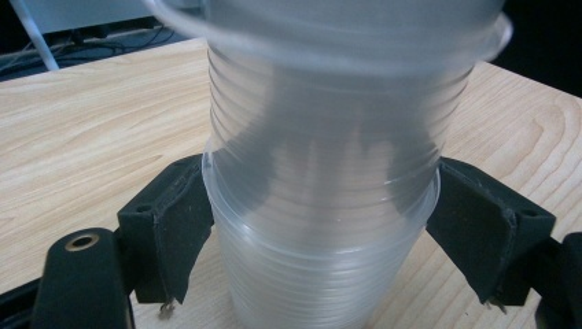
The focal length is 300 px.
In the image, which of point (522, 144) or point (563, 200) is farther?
point (522, 144)

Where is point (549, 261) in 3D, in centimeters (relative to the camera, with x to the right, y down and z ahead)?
(5.8, 2.1, 6.5)

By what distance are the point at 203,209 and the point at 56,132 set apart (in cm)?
22.0

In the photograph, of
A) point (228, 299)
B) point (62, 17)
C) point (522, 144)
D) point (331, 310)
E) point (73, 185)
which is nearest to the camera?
point (331, 310)

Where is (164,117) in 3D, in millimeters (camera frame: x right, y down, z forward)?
(-109, -41, 258)

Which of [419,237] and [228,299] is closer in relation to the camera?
[228,299]

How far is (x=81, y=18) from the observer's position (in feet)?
4.165

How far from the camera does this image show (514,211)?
69mm

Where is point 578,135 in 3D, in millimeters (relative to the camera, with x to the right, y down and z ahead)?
(263, -27, 269)

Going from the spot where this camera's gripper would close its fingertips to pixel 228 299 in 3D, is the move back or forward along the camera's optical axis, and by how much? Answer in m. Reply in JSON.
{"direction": "forward", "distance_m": 0.038}

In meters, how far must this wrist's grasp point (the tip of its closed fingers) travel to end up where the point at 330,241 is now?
0.036

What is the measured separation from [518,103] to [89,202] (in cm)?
39.0

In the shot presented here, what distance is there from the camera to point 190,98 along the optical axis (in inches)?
11.09

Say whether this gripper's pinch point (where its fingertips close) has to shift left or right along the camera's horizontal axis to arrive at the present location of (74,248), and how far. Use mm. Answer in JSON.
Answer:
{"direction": "left", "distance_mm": 55}

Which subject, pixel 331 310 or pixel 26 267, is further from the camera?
pixel 26 267

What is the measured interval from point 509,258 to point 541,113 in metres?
0.307

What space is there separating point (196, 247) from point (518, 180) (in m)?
0.241

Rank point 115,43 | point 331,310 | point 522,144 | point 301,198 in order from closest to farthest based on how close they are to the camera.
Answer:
point 301,198 → point 331,310 → point 522,144 → point 115,43

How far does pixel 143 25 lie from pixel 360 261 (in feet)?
7.225

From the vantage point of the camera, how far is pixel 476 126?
10.58 inches

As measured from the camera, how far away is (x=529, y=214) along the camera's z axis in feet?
0.227

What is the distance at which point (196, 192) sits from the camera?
85 mm

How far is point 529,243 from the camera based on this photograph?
0.222 ft

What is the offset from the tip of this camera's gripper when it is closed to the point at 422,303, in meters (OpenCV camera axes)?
(0.058, 0.065, 0.040)

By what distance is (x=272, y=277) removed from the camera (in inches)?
3.42

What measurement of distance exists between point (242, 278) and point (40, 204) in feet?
0.550

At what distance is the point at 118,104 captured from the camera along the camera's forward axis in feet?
0.881
